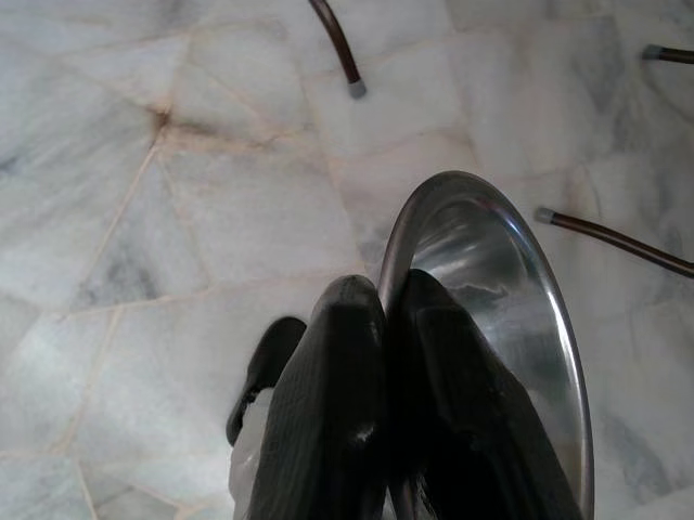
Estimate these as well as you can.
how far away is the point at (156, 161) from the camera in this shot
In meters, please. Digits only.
0.646
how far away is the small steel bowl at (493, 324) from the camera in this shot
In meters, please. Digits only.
0.180
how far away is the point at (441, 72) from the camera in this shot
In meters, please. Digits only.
0.793
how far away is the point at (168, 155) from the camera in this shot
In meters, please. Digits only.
0.650
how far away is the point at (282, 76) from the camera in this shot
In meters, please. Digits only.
0.703
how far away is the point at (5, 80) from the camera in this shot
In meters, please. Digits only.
0.620
